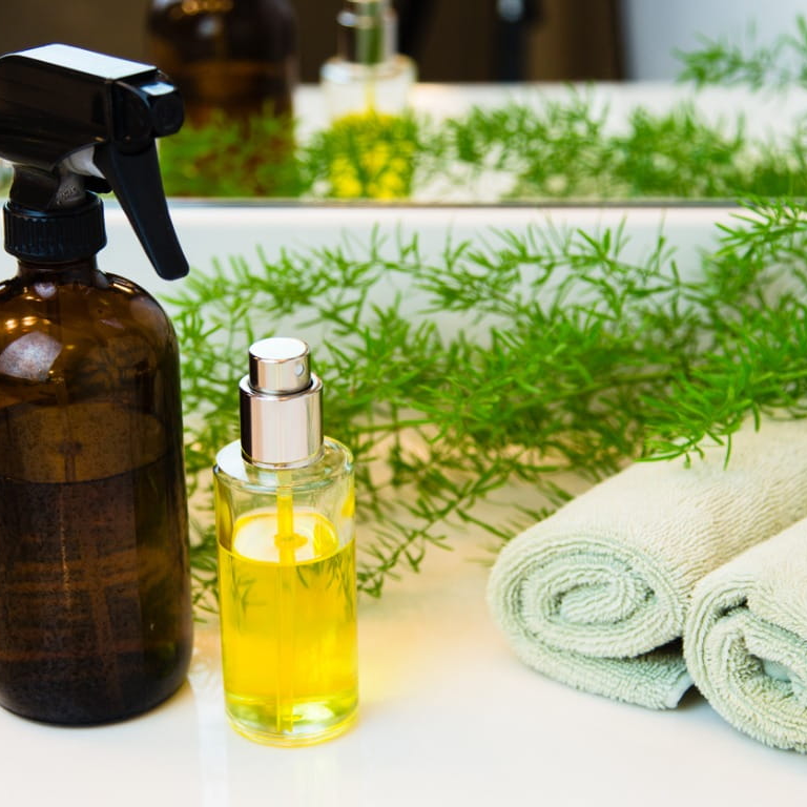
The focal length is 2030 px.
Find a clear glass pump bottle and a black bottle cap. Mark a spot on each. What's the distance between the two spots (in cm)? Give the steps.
Clear glass pump bottle: at (287, 557), depth ≈ 64.8 cm
Black bottle cap: at (54, 231), depth ≈ 61.7 cm
Offset across the image ≈ 12.3 cm
Depth offset = 64.8 - 61.7 = 3.1 cm
Total distance = sqrt(offset across the image^2 + depth offset^2) = sqrt(12.3^2 + 3.1^2) = 12.7 cm
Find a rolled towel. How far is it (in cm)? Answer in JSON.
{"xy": [653, 557], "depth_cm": 65.5}
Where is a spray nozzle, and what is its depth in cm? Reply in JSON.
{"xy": [79, 148], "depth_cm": 59.3}
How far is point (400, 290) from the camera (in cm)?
83.4
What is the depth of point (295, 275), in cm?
80.6
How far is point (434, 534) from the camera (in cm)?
80.1
